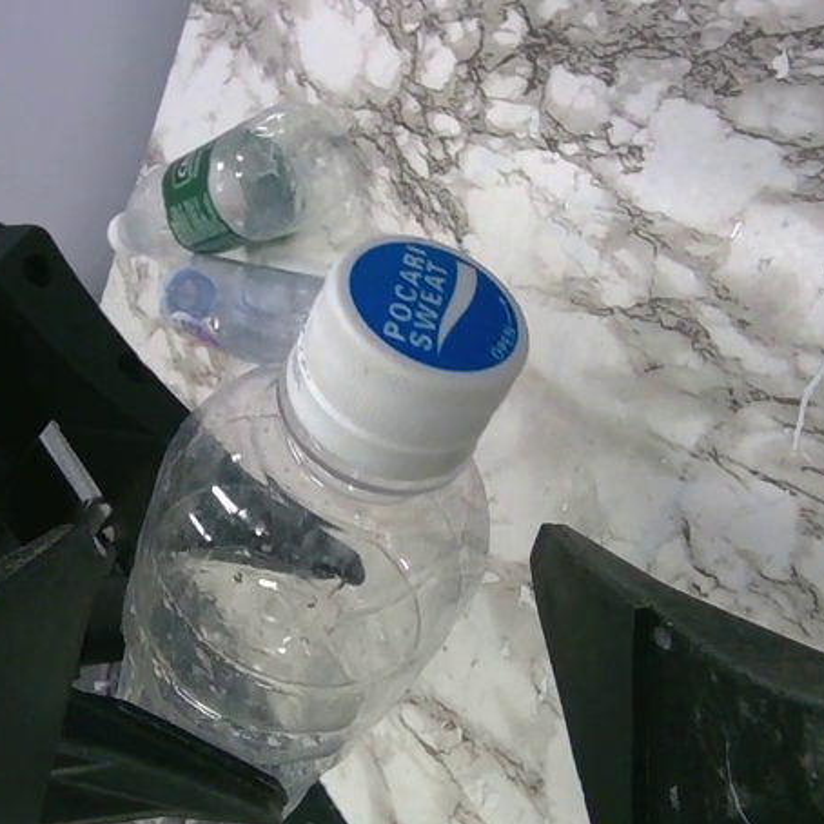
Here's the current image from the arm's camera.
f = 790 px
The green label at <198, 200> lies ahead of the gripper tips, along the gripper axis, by 314 mm.
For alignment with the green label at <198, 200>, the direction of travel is left.
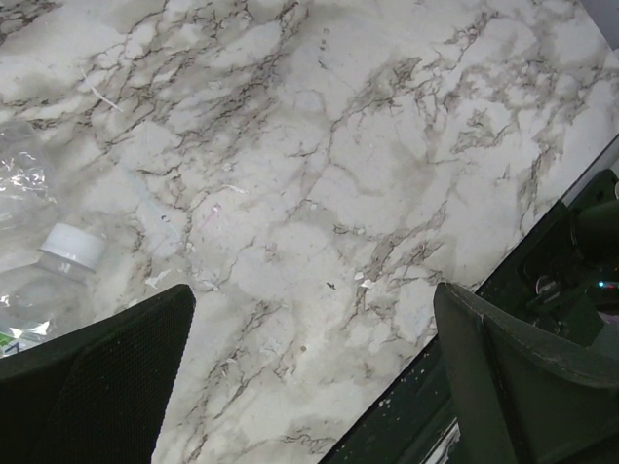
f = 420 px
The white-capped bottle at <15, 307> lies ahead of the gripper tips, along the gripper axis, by 28 mm.
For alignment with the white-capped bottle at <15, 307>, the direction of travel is left.
